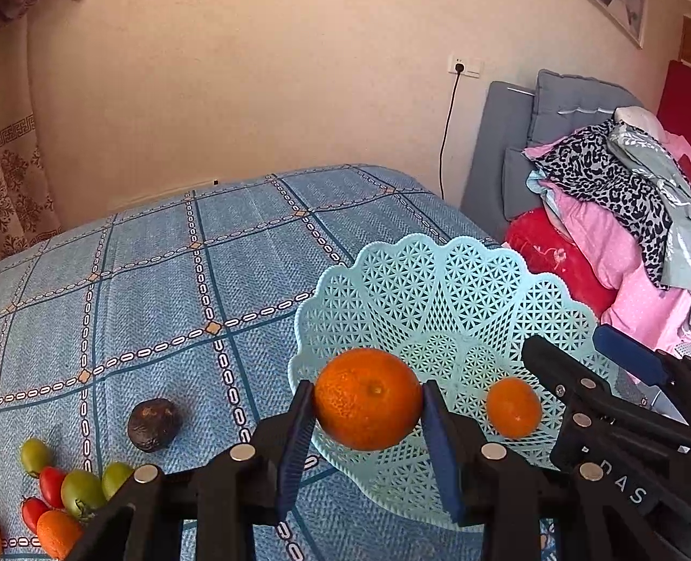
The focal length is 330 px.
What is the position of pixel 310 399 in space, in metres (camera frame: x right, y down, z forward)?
(-0.012, 0.038, 0.103)

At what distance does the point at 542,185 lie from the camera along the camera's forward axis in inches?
45.95

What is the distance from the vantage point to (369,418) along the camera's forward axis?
0.097 m

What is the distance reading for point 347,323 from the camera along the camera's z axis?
0.235m

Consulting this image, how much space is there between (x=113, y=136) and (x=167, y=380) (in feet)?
3.194

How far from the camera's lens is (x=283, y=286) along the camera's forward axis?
0.967 ft

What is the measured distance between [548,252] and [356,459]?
1308mm

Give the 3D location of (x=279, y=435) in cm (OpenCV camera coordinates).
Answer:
(-1.8, 4.1, 8.1)

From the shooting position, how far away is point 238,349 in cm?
24.3

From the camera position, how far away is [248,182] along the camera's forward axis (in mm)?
470

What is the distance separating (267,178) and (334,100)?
724mm

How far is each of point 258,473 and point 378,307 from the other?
0.193 metres

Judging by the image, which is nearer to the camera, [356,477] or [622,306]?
[356,477]

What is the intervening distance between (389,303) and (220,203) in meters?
0.283

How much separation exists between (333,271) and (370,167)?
1.122 ft

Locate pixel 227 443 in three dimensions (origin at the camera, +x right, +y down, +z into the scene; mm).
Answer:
(-78, 103, 187)

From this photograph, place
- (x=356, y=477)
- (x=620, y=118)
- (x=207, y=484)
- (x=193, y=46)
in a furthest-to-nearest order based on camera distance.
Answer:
(x=620, y=118)
(x=193, y=46)
(x=356, y=477)
(x=207, y=484)

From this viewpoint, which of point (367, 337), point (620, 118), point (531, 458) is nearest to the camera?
point (531, 458)

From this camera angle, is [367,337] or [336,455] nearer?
[336,455]

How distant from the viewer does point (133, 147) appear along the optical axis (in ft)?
2.737

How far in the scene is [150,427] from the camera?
16.4 centimetres

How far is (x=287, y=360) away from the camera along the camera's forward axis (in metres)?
0.240
